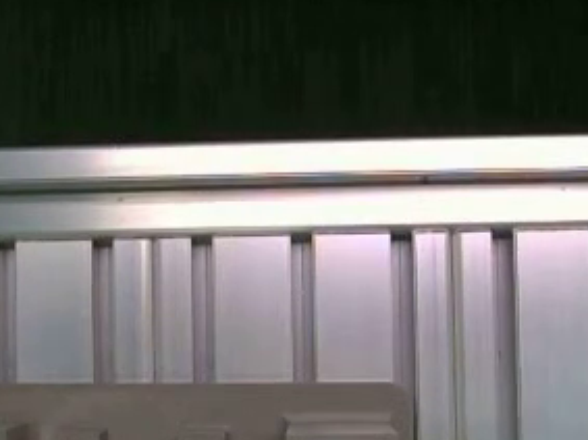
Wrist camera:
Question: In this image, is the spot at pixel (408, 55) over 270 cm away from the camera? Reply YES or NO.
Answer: NO

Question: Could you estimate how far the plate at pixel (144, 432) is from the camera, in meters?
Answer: 0.311 m

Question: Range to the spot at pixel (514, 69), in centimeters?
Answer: 114.3 cm

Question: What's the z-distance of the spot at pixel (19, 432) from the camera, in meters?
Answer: 0.304 m

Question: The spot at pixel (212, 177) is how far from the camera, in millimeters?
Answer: 330 mm

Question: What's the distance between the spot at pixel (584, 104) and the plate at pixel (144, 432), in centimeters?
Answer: 97.1 cm

